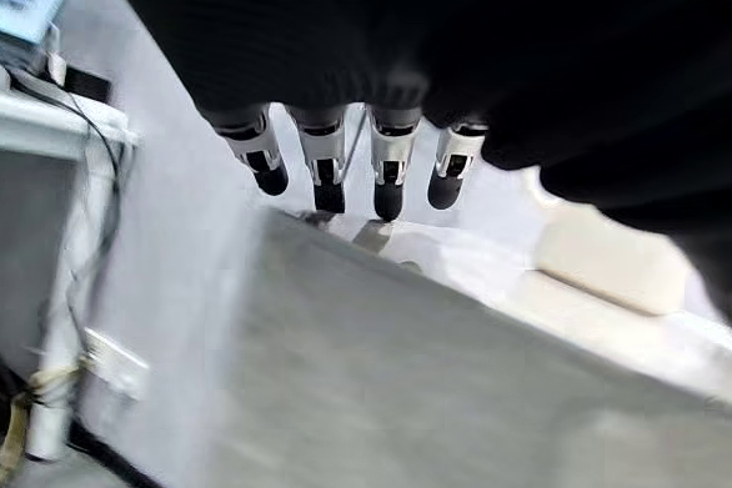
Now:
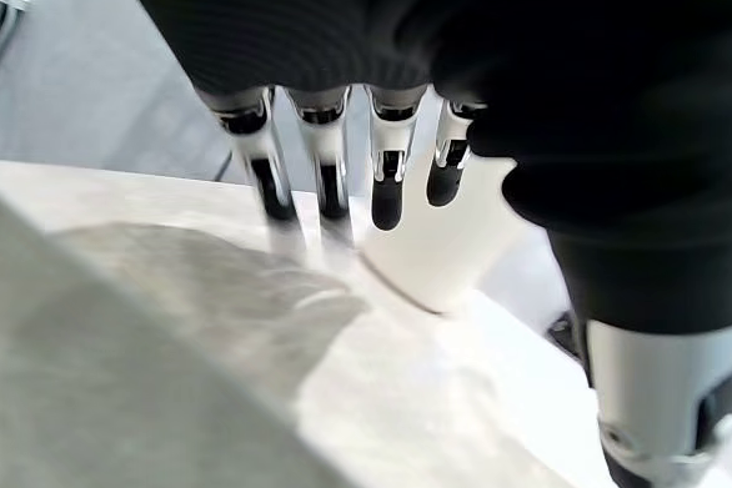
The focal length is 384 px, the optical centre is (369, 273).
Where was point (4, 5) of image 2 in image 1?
[121, 143]
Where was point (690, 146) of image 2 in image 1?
on the gripper
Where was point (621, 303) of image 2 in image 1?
on the gripper
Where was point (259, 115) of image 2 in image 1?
on the gripper
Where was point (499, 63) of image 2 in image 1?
on the gripper
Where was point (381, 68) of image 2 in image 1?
on the gripper
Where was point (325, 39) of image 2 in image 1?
on the gripper
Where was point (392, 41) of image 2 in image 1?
on the gripper
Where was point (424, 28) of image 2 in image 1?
on the gripper
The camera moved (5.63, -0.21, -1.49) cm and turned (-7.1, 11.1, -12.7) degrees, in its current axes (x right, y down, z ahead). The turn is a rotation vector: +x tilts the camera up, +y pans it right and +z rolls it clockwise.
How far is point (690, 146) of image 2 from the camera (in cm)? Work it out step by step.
In image 1: it moves with the camera, so can't triangulate
Estimated depth ≈ 4.8 cm
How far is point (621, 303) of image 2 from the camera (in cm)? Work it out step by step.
In image 1: it moves with the camera, so can't triangulate
Estimated depth ≈ 6.7 cm
